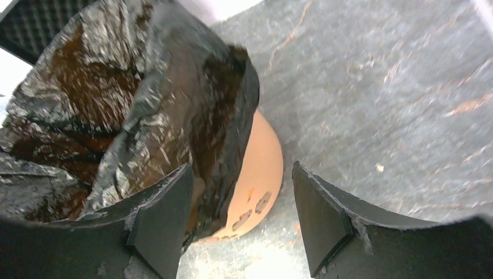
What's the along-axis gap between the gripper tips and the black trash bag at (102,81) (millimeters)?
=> 166 millimeters.
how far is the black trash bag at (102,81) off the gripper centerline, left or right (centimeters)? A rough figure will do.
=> Left by 17 centimeters.
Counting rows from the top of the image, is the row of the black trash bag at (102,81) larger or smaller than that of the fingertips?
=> Smaller.
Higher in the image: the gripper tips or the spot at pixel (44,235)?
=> The gripper tips.
